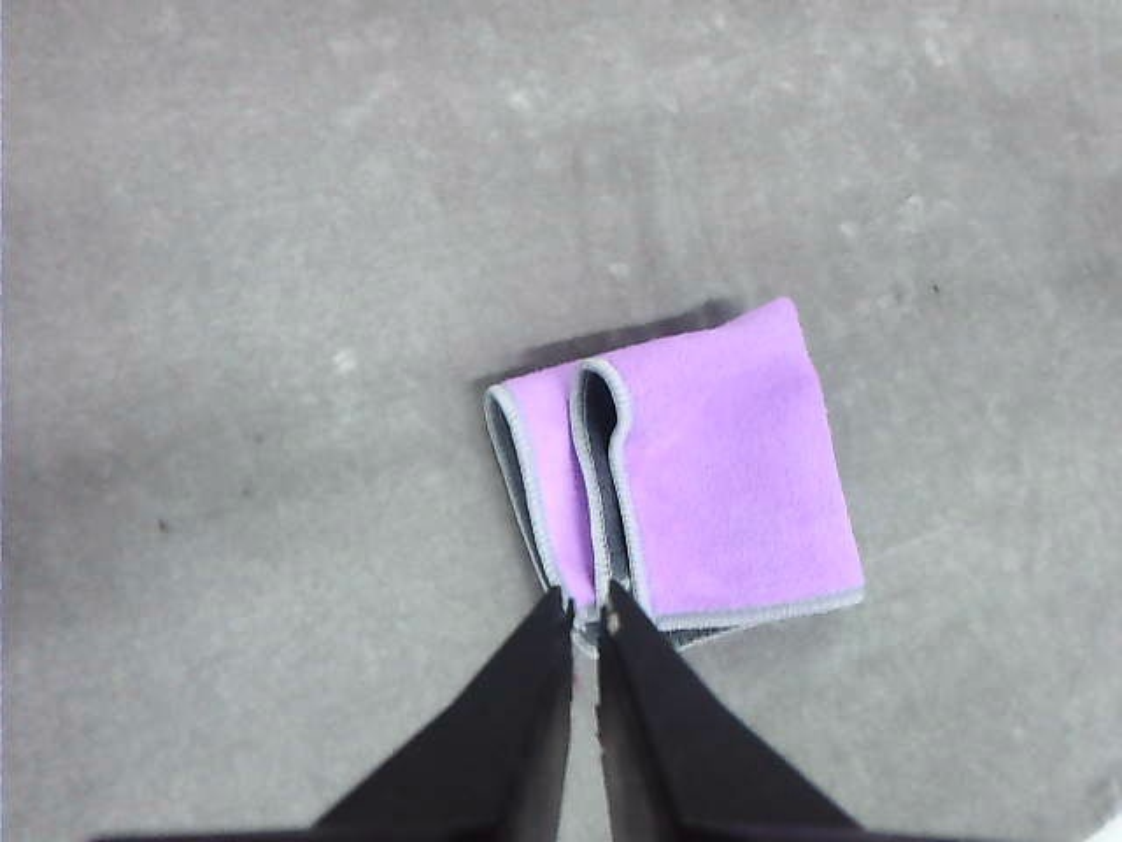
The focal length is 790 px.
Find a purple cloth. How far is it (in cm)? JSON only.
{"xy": [668, 463], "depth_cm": 33.0}
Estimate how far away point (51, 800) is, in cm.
25.2
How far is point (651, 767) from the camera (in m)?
0.078
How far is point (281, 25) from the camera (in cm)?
34.1
